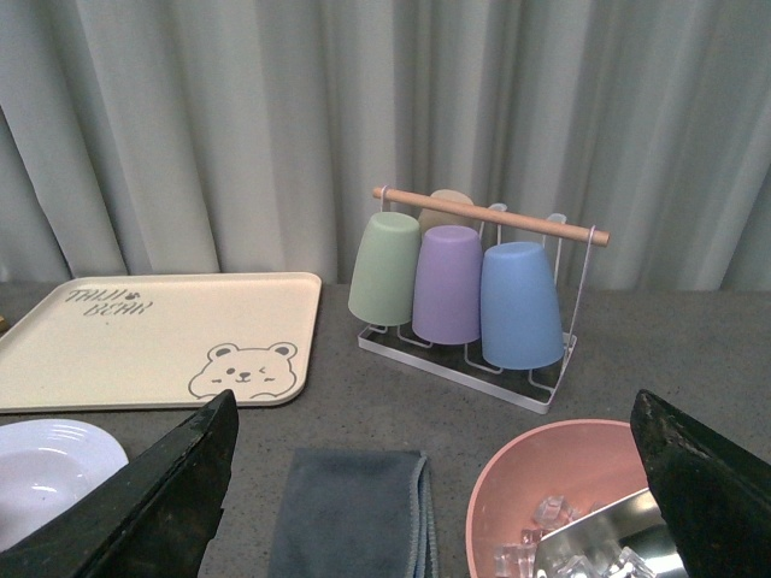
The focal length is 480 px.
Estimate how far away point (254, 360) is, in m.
0.56
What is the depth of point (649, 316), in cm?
63.6
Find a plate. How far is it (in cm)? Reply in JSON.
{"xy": [54, 460], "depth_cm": 41.8}
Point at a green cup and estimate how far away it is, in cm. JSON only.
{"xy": [389, 249], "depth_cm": 48.4}
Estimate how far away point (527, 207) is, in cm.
67.7
